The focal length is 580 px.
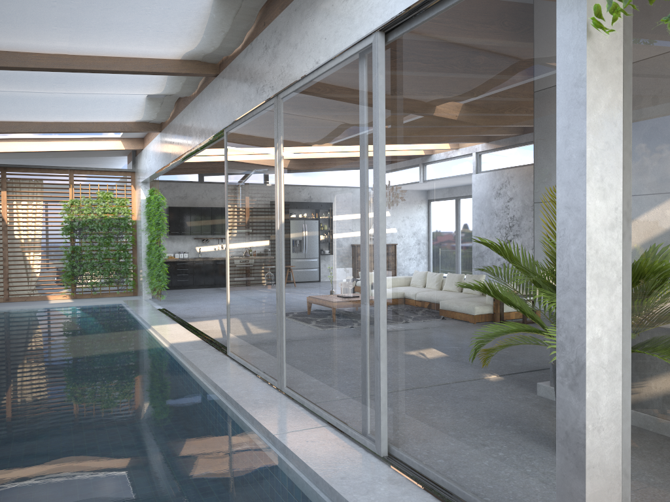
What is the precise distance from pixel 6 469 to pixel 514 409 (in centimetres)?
322

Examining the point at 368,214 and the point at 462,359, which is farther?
the point at 368,214

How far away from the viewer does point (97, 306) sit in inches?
503

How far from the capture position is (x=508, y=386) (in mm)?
2799

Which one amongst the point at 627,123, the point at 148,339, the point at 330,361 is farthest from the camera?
the point at 148,339

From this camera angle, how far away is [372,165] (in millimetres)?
3774

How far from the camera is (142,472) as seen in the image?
3.69 metres

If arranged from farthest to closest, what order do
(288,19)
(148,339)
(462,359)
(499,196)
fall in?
(148,339)
(288,19)
(462,359)
(499,196)

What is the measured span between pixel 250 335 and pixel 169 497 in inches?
114

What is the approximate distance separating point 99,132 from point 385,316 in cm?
862

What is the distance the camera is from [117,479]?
3.59 metres

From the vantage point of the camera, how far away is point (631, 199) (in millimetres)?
2394

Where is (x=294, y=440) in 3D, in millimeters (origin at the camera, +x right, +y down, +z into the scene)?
(-288, 1334, 4087)

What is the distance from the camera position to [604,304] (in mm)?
2314

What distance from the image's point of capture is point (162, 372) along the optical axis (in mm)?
6416

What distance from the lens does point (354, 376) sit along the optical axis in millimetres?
4055

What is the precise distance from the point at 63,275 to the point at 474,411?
12.6 m

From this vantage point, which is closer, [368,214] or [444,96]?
[444,96]

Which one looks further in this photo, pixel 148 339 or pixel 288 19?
pixel 148 339

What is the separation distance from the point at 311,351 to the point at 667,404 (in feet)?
8.98

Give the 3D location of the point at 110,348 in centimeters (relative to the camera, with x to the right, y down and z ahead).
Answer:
(-303, 132, 785)

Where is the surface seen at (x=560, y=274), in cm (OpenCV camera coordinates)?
(92, 10, 238)

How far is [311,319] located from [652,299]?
2.72 m
